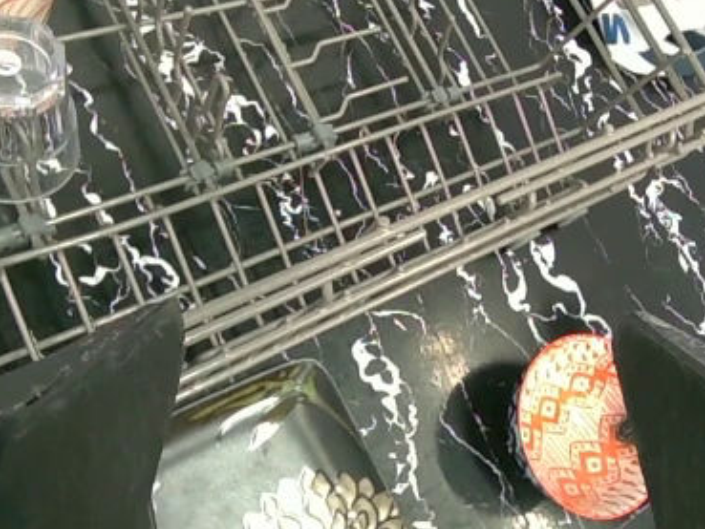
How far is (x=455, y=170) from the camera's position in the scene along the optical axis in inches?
22.37

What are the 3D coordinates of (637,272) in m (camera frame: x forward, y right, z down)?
(0.601, 0.236, 0.006)

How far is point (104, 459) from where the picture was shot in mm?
115

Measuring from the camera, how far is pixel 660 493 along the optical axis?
0.122 m

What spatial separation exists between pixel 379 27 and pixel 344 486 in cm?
34.3

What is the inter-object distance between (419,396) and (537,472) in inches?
3.71

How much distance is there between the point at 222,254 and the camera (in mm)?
490

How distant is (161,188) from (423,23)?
0.258m

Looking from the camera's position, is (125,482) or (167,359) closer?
(125,482)

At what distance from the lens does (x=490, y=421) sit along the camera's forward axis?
519 mm

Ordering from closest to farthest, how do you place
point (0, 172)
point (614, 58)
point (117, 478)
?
point (117, 478), point (0, 172), point (614, 58)

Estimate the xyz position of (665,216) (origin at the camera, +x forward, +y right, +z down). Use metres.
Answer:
(0.629, 0.273, -0.042)

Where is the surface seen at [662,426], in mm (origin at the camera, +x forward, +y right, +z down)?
(121, 51, 27)

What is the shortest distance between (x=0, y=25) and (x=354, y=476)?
1.017 ft

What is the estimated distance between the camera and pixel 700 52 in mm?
668

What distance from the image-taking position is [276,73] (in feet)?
1.769

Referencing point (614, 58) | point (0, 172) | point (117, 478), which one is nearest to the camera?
point (117, 478)

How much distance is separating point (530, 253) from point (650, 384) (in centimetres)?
45.3

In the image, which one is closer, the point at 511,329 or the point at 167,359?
the point at 167,359

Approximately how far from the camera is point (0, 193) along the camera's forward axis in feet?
1.230

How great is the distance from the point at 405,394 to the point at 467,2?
1.107ft

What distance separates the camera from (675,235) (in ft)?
2.056

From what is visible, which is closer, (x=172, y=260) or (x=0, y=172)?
(x=0, y=172)
